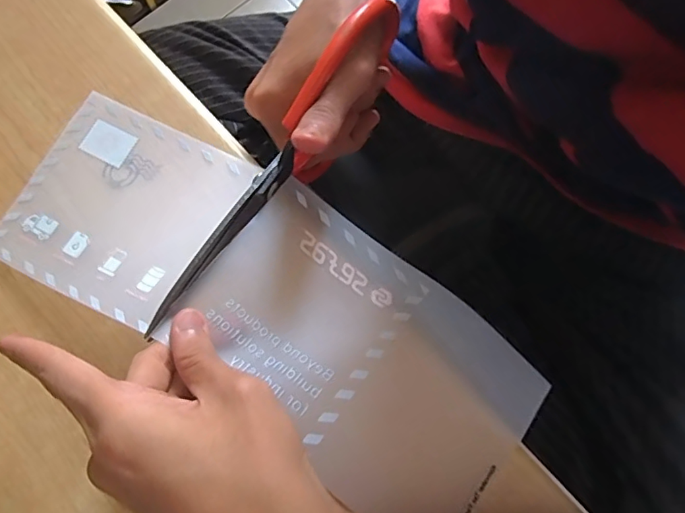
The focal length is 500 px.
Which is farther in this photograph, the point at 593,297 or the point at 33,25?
the point at 593,297

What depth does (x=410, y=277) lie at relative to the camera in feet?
0.86

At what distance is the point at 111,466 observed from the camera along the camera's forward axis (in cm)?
16.3

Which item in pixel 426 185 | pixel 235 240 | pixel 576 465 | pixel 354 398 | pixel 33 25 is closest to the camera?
pixel 354 398

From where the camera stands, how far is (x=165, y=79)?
28.7 cm

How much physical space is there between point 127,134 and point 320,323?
15.5 cm

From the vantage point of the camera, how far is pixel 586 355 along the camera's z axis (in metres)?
0.43

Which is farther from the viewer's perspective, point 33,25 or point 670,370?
point 670,370

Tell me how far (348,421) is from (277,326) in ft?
0.18

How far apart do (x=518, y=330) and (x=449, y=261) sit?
0.257ft

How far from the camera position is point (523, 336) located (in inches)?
16.91

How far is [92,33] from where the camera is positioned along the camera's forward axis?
0.29 meters

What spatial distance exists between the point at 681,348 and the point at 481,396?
0.27 meters

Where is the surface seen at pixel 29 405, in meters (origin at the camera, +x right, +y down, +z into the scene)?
(-0.155, 0.074, 0.233)

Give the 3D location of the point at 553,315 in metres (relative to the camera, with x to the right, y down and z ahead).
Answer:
(0.170, 0.048, 0.431)

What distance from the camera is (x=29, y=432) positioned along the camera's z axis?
230mm

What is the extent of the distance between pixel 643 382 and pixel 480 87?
0.27 meters

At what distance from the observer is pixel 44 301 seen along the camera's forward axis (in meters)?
0.25

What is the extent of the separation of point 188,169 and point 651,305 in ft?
1.22

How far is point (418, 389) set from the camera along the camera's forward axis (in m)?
0.23

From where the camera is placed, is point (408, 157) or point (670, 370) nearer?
point (670, 370)

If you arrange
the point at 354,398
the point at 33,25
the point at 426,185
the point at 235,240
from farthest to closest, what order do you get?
the point at 426,185 → the point at 33,25 → the point at 235,240 → the point at 354,398

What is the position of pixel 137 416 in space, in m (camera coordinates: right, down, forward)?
(-0.072, 0.056, 0.167)
